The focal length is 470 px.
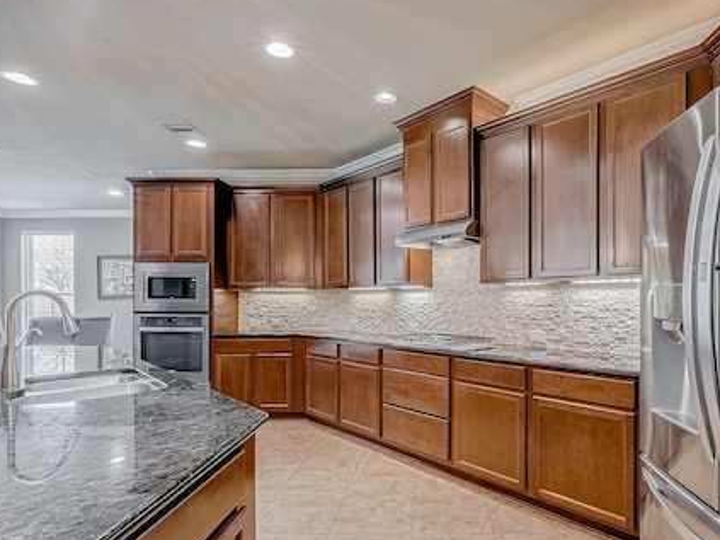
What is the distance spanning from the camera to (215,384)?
5.12m

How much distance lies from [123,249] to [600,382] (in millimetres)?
8394

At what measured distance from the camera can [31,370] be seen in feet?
8.31

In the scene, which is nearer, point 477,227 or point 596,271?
point 596,271

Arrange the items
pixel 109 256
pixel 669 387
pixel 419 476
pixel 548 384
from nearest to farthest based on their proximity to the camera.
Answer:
pixel 669 387, pixel 548 384, pixel 419 476, pixel 109 256

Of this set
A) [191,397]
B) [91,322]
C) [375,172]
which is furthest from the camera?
[91,322]

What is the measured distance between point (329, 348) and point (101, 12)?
9.70 ft

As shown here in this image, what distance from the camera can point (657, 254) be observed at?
1443mm

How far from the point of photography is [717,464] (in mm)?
1018

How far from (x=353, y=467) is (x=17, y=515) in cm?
290

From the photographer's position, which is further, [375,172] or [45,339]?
[45,339]

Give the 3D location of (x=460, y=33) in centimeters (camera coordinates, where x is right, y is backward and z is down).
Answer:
(59, -269, -133)

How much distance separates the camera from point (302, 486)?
3193 mm

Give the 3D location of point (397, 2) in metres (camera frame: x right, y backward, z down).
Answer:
(0.21, -2.46, -1.34)

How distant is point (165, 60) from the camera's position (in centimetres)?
323

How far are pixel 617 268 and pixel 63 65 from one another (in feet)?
12.1

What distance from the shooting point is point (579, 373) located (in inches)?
94.3

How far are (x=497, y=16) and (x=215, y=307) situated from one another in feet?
13.0

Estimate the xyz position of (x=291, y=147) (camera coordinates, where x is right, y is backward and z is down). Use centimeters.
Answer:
(-63, -490, -120)

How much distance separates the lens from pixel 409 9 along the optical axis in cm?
251

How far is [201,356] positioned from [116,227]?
4.80m

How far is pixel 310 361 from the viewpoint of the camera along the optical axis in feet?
15.9

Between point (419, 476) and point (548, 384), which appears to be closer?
point (548, 384)
